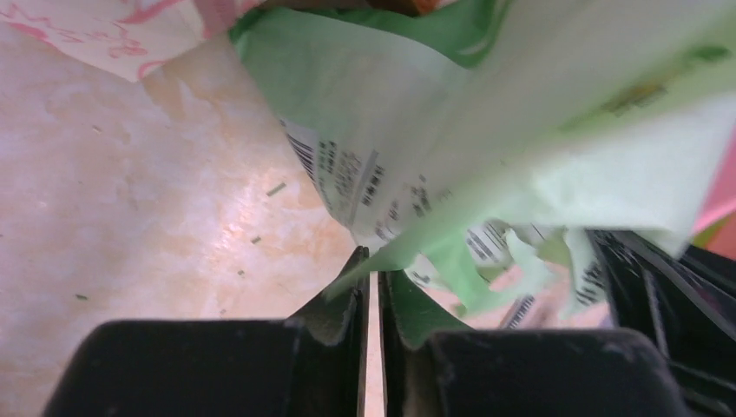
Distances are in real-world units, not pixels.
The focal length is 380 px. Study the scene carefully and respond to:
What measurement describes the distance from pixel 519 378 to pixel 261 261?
0.262m

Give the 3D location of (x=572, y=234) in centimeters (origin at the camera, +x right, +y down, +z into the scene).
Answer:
(10.6, 1.4, 19.9)

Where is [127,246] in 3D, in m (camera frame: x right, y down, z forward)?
(-0.146, 0.022, 0.220)

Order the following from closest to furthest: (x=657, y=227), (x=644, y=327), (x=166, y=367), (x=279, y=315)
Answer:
(x=166, y=367), (x=657, y=227), (x=644, y=327), (x=279, y=315)

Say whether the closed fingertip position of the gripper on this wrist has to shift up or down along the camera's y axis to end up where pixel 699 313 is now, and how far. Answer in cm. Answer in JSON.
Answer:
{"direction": "down", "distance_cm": 2.8}

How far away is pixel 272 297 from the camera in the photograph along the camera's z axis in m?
0.294

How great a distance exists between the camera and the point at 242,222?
25.3cm

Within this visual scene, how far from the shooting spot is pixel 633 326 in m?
0.202

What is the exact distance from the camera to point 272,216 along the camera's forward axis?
0.264 meters

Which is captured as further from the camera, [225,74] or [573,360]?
[225,74]

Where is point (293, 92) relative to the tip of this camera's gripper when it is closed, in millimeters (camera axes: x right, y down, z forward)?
(-38, -74, 27)

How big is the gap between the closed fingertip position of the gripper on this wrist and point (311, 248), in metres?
0.153

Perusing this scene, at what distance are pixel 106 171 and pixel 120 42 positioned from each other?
0.242 ft

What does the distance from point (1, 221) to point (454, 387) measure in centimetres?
24.6

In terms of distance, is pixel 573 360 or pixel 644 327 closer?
pixel 573 360

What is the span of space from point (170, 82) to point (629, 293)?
0.267 m

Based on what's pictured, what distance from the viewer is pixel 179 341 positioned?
0.107 ft

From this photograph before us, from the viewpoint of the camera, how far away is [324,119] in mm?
167

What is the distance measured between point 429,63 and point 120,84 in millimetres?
154

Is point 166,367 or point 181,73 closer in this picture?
point 166,367

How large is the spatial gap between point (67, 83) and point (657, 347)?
1.038 feet

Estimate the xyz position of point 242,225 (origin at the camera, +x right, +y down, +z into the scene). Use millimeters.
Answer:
(-89, 12, 254)

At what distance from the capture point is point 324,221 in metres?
0.289

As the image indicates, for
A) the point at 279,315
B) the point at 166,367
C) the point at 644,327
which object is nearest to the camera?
the point at 166,367

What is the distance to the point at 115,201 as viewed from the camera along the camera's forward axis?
207 millimetres

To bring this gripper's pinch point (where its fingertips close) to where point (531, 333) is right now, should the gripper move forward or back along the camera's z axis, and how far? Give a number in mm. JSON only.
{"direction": "back", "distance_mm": 116}

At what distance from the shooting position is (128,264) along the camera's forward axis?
8.84 inches
